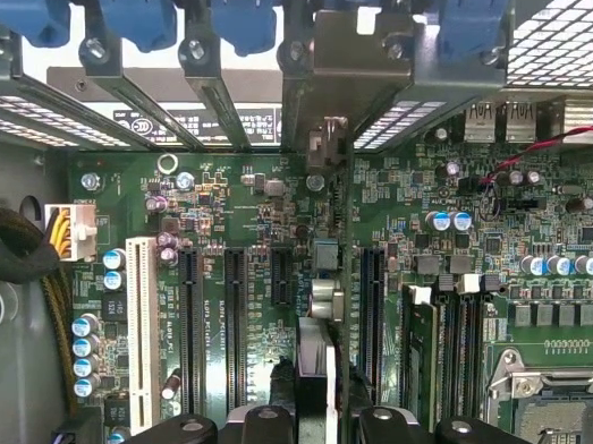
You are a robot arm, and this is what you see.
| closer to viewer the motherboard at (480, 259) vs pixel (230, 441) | pixel (230, 441) |
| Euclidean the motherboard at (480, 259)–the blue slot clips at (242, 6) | 17 cm |
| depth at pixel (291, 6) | 9 cm |
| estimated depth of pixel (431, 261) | 20 cm |
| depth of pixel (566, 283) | 21 cm |
